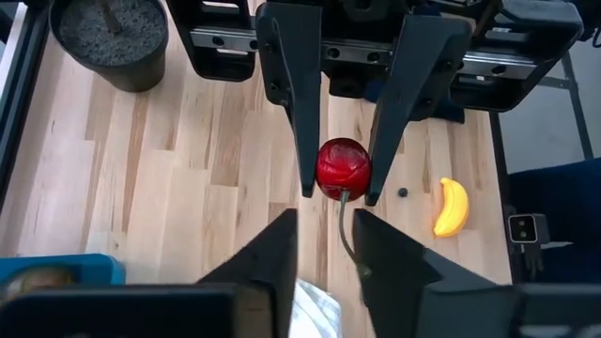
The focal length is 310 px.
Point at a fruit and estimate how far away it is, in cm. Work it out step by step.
Location: (452, 220)
Edge pixels: (449, 236), (456, 182)
Span in the image = √((456 − 449)² + (236 − 182)²) = 54 px
Real span ≈ 8.7 cm
Distance from the camera = focal length × real span / span in the image = 310 × 8.7 / 54 = 49.9 cm
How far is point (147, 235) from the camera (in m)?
0.39
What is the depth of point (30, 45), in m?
0.40
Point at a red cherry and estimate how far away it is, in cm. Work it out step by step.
Location: (343, 158)
Edge pixels: (316, 169), (370, 169)
Span in the image = 370 − 316 = 54 px
Real span ≈ 1.9 cm
Distance from the camera = focal length × real span / span in the image = 310 × 1.9 / 54 = 10.9 cm
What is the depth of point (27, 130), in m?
0.39
